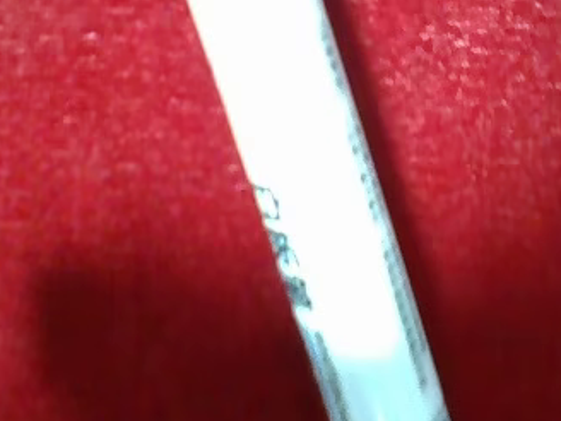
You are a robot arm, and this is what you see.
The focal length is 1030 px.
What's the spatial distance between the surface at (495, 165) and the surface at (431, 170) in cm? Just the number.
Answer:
0.8
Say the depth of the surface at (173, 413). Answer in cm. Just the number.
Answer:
14.5
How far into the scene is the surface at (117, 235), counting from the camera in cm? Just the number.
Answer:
13.6
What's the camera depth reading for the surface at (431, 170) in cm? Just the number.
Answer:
13.4
